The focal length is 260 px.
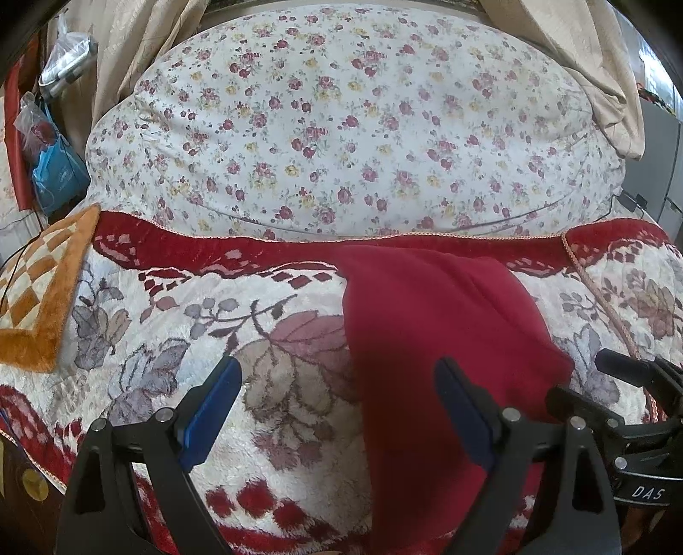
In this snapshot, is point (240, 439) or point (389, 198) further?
point (389, 198)

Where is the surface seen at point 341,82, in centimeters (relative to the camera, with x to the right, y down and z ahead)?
(0.7, -38.7, 38.7)

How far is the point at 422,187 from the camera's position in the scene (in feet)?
1.421

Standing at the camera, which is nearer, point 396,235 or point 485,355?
point 485,355

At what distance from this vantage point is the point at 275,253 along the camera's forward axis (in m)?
0.430

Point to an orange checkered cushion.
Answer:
(39, 290)

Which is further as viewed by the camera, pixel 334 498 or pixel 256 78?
pixel 256 78

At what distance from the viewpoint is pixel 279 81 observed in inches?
15.38

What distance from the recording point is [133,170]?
0.433 meters

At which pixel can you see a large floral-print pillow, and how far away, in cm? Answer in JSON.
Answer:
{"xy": [342, 128], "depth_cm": 41.3}

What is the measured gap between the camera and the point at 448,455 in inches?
4.89

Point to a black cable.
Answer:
(628, 201)

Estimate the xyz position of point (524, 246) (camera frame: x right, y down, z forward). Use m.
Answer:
(0.381, -0.081, 0.433)

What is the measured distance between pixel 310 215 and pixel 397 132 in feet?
0.752

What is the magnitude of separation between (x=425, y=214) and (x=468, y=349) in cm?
33.3

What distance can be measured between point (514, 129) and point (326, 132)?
428 millimetres

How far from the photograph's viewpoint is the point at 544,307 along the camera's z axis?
289 mm

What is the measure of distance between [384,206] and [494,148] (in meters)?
0.294

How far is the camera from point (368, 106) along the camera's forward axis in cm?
40.4

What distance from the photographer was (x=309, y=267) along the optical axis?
0.381 metres
